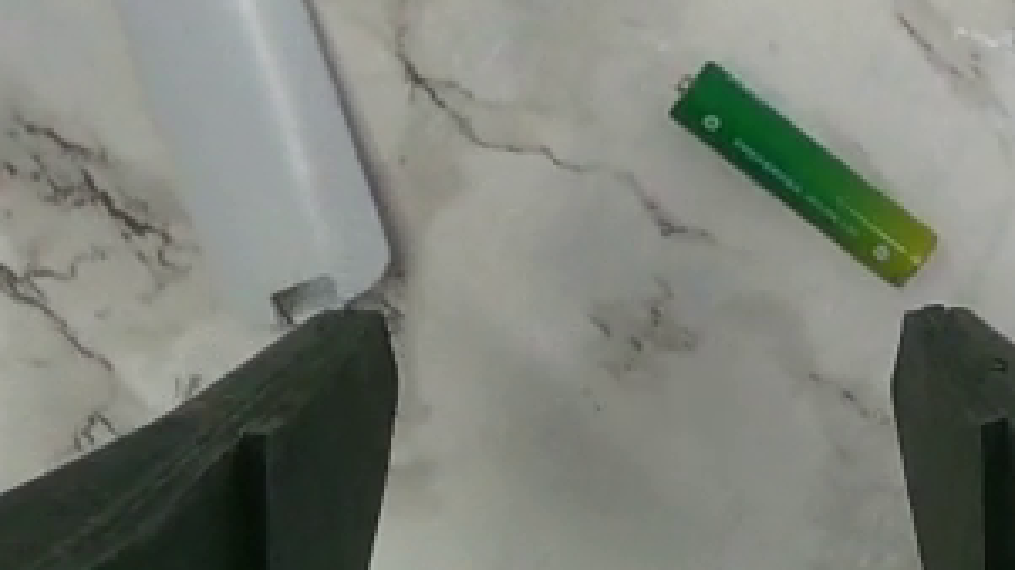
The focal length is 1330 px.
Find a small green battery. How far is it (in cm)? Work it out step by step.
Location: (713, 106)
Edges: (687, 86), (920, 264)
Size in pixels = √((920 − 687)² + (264 − 86)²) = 293 px
Real size ≈ 4.3 cm
Distance = focal length × real size / size in pixels = 1330 × 4.3 / 293 = 19.5 cm
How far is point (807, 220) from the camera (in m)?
0.197
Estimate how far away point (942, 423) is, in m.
0.121
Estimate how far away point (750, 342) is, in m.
0.204
